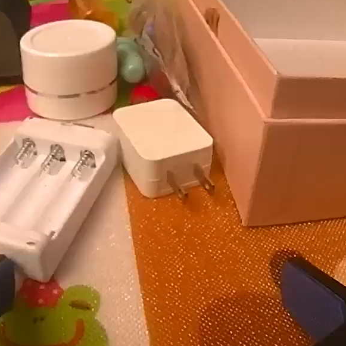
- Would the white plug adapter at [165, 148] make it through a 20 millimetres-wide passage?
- No
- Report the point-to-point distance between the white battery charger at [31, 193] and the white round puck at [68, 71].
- 68 millimetres
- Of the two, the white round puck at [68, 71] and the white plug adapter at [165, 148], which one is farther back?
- The white round puck
